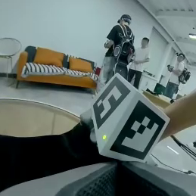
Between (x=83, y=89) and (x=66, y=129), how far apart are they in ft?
6.99

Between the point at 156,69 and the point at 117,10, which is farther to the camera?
the point at 156,69

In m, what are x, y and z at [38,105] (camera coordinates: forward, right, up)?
(0.459, -0.248, -0.029)

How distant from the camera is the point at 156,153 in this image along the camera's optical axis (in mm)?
1042

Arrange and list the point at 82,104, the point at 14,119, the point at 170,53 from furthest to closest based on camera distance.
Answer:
1. the point at 170,53
2. the point at 82,104
3. the point at 14,119

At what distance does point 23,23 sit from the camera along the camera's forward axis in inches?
70.35

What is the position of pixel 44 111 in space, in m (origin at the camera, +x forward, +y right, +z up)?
(0.464, -0.224, -0.054)

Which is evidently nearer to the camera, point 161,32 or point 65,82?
point 65,82

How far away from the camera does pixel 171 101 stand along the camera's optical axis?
171.2 cm

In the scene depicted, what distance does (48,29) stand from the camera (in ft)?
6.74

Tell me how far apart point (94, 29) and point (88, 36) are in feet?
0.73

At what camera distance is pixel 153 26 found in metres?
3.26

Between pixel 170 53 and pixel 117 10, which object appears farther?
pixel 170 53

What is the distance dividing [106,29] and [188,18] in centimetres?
226.9

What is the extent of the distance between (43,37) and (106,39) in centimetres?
145.2

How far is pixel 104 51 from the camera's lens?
2.82 m

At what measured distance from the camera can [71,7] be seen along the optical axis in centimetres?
205.6

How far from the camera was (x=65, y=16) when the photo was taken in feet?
6.89

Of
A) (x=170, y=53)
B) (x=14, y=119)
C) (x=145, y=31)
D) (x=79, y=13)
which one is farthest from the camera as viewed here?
(x=170, y=53)

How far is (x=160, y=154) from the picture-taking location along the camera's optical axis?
3.362 ft

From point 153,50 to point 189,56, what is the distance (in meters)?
2.50

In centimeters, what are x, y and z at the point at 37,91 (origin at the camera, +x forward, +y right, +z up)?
(176.2, -96.3, 11.3)

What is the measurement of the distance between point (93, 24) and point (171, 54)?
395.7 cm
